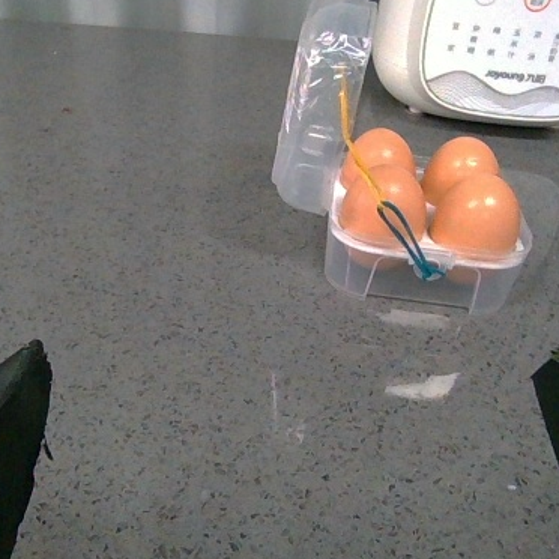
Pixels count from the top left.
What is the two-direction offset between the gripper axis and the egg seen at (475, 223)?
10.4 cm right, 6.6 cm down
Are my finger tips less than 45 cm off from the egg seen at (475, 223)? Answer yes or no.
Yes
